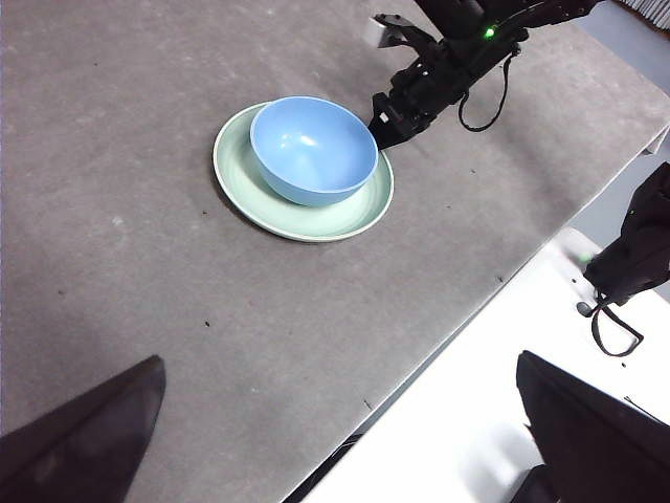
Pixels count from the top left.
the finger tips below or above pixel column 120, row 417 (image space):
Above.
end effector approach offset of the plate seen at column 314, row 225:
14.8 inches.
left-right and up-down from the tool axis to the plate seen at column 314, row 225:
Left 1.2 inches, then down 3.1 inches.
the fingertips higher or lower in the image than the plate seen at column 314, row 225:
Lower.
